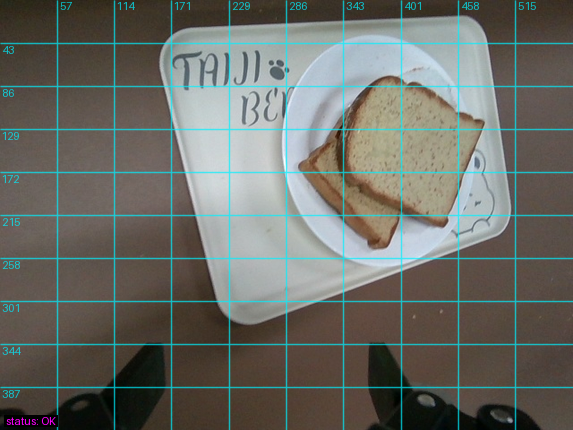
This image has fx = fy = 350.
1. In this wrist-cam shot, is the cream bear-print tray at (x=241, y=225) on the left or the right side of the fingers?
left
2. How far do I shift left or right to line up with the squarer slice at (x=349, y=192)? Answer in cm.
right: 7 centimetres
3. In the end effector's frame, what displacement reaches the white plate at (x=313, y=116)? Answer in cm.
right: 3 centimetres, up: 14 centimetres, forward: 18 centimetres
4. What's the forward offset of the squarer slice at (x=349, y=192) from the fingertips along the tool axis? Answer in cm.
16 centimetres
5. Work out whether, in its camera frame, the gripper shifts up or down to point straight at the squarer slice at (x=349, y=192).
up
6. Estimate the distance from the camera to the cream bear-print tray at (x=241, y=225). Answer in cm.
32 centimetres
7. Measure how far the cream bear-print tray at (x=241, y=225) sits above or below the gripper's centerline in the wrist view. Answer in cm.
up: 4 centimetres
